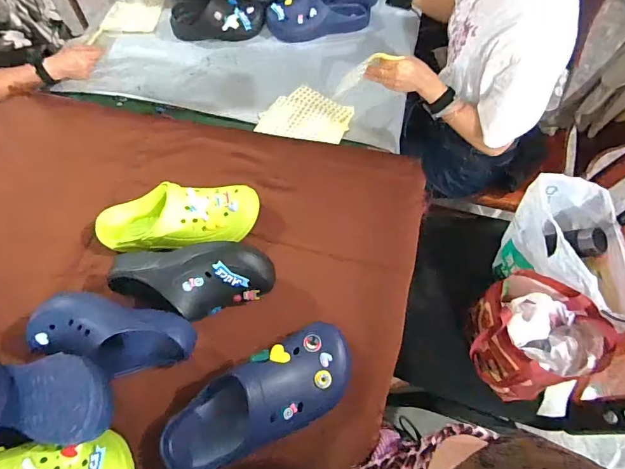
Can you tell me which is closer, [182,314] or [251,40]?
[182,314]

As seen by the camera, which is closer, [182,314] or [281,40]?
[182,314]

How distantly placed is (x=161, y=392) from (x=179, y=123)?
0.600 meters

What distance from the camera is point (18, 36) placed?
114.7 cm

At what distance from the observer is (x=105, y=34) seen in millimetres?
1238

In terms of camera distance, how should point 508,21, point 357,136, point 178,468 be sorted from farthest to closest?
point 357,136
point 508,21
point 178,468

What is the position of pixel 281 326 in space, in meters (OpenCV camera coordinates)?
(-0.053, 0.159, 0.709)

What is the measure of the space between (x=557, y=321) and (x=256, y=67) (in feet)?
3.168

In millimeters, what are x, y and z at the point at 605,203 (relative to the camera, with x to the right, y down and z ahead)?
(653, -70, 906)

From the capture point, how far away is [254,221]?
0.759 metres

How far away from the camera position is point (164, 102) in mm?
1087

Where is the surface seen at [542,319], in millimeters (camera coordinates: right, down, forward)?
(413, 152, 731)

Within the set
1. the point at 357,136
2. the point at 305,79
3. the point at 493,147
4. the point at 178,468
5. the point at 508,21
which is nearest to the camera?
the point at 178,468

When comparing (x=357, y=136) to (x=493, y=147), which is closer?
(x=493, y=147)

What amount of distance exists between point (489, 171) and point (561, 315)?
40.1cm

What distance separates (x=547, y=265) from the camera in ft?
2.832

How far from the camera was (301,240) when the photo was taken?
2.525ft

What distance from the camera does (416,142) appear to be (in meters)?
1.125

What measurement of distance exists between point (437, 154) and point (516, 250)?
12.82 inches

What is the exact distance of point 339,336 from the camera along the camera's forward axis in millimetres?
628

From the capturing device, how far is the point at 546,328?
728mm

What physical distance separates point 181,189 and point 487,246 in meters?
0.782

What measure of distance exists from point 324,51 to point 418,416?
1.137m
